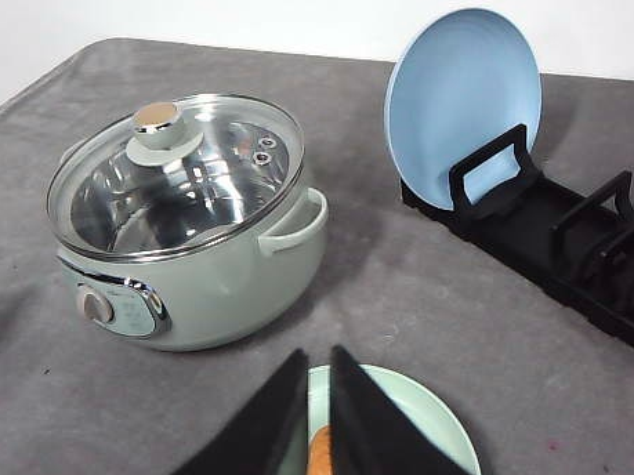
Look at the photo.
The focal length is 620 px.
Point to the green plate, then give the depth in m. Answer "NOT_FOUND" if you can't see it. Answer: (450, 435), 0.473 m
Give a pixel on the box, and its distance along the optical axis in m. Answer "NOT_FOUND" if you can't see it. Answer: NOT_FOUND
